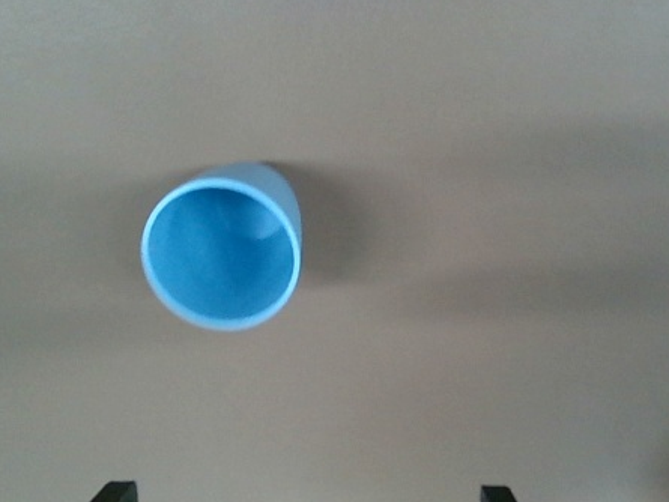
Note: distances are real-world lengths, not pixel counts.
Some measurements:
What's the distance between pixel (265, 311) and pixel (612, 403)? -> About 11.8 inches.
Which object has the greater depth, pixel (57, 127) or pixel (5, 364)? -> Pixel (5, 364).
Now find how far pixel (5, 364) is from pixel (75, 278). -> About 3.8 inches.
distance camera pixel (612, 403) -> About 17.2 inches.
pixel (265, 311) or pixel (75, 278) nearer to camera -> Pixel (265, 311).
